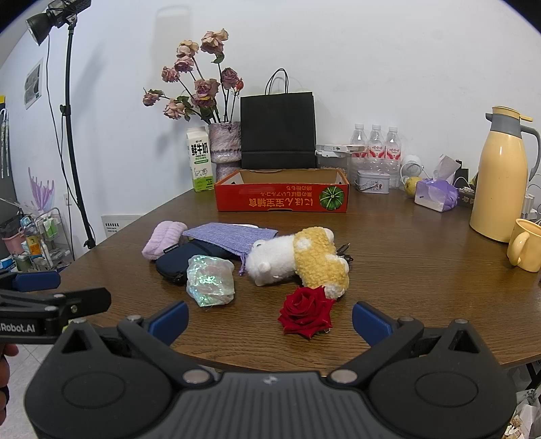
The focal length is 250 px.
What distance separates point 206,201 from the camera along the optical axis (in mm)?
738

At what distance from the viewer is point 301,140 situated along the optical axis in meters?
0.765

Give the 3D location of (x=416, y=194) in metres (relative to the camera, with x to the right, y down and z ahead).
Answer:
(0.423, -0.144, 0.639)

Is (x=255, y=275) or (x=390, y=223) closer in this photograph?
(x=255, y=275)

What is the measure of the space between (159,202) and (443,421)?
4.156 feet

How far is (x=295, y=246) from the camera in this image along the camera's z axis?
31.6cm

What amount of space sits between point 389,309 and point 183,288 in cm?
27.7

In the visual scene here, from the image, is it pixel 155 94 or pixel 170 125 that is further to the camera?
pixel 170 125

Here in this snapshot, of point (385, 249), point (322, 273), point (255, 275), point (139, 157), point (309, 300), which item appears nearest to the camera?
point (309, 300)

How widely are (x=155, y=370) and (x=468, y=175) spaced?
3.435 feet

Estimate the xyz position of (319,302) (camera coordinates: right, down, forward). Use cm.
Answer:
(4.8, 6.0, 24.9)

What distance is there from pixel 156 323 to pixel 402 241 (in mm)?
453

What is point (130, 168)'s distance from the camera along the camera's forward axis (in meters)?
1.090

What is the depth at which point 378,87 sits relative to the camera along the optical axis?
710mm

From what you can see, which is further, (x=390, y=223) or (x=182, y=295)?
(x=390, y=223)

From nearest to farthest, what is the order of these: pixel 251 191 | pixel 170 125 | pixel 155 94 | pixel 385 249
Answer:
pixel 385 249 < pixel 251 191 < pixel 155 94 < pixel 170 125

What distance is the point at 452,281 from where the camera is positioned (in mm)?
309

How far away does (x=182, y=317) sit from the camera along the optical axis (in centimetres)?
11.8

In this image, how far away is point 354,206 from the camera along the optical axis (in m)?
0.631

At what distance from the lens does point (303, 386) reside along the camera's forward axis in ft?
0.171

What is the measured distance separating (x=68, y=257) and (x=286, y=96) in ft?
6.123

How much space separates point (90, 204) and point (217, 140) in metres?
1.045

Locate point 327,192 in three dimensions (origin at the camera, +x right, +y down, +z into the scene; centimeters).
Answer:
(13.0, -12.0, 56.8)
